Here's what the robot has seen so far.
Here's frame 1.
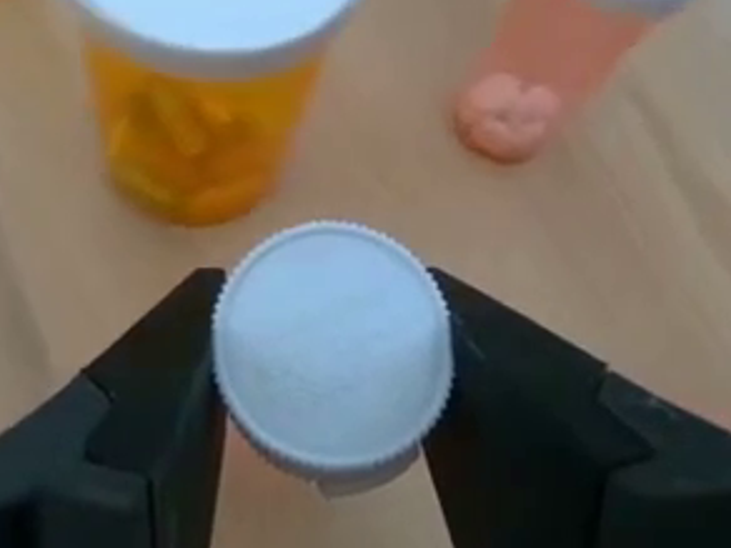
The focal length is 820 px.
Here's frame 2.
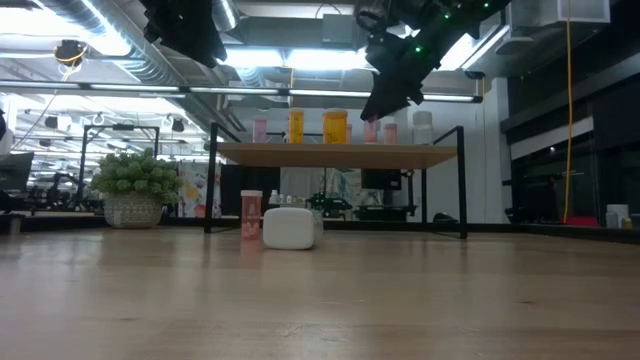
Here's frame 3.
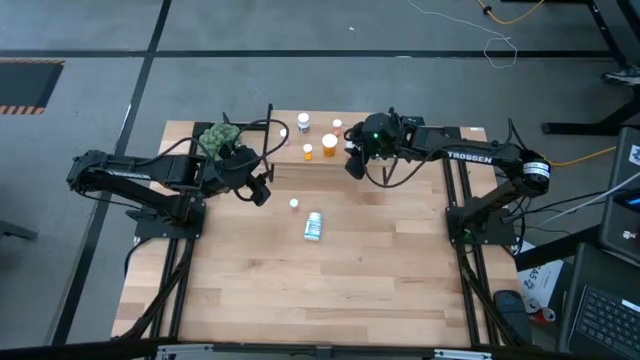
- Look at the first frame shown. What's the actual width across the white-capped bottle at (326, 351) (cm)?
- The white-capped bottle at (326, 351): about 2.7 cm.
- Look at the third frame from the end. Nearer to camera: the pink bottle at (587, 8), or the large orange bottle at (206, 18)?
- Going with the large orange bottle.
